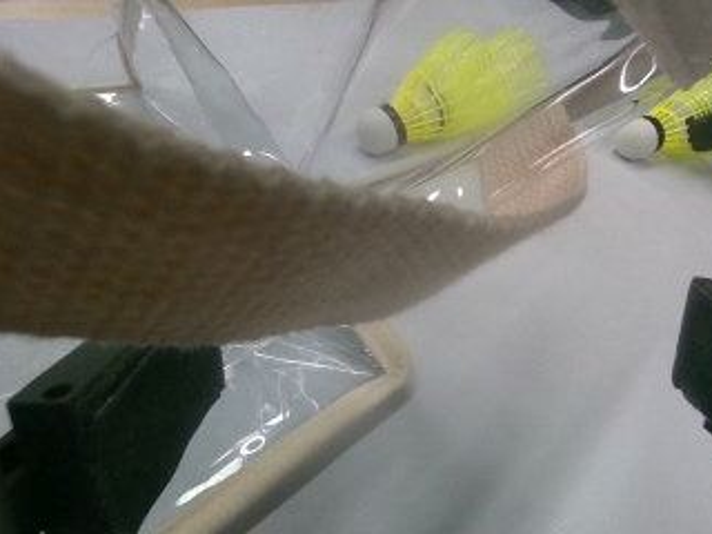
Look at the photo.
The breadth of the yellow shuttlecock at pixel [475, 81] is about five centimetres.
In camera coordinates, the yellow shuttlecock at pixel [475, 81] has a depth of twenty-seven centimetres.
